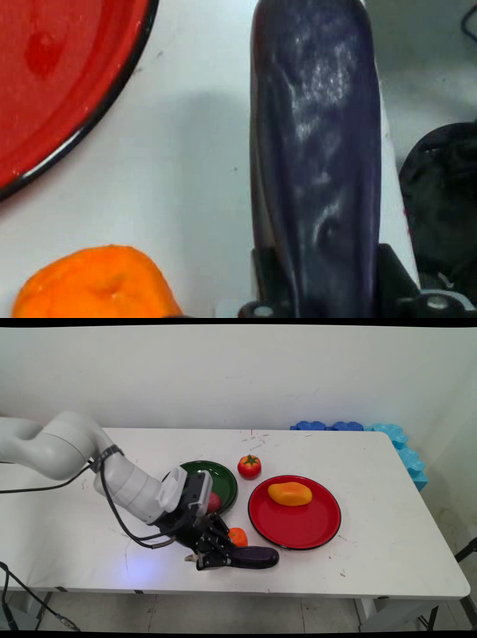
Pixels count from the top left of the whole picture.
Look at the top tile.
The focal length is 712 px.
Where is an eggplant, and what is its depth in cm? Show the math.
Location: (315, 135)
Opposite edges: (252, 182), (379, 182)
Size in the image = 379 - 252 = 127 px
Actual size: about 3.4 cm
Depth = focal length * actual size / size in the image = 712 * 3.4 / 127 = 19.1 cm
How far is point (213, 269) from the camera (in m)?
0.262
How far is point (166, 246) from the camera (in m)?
0.264
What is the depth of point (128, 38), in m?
0.259
